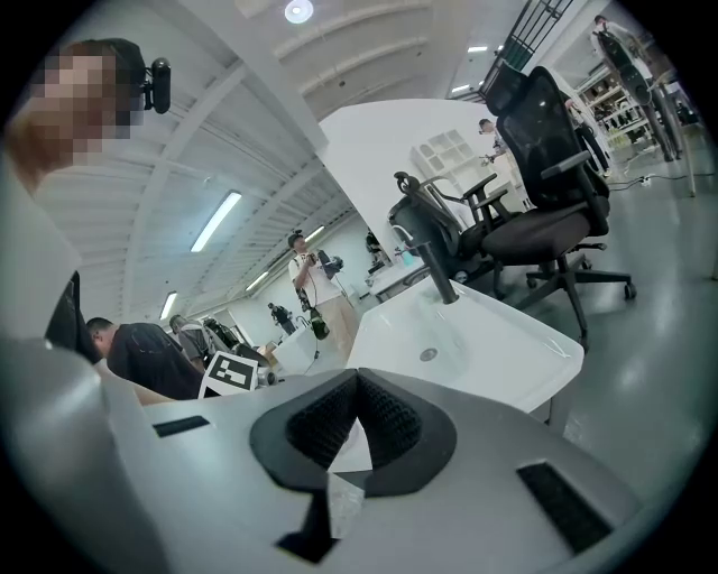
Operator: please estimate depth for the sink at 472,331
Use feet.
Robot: 1.0
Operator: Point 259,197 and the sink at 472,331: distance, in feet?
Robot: 10.8
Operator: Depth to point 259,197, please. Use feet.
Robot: 8.0
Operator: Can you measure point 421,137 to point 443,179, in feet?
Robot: 6.0
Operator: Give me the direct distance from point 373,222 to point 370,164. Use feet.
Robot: 4.2
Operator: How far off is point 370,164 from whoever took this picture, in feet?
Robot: 8.2
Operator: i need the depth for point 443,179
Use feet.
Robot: 4.9
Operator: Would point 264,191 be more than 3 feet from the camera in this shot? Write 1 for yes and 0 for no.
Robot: 1
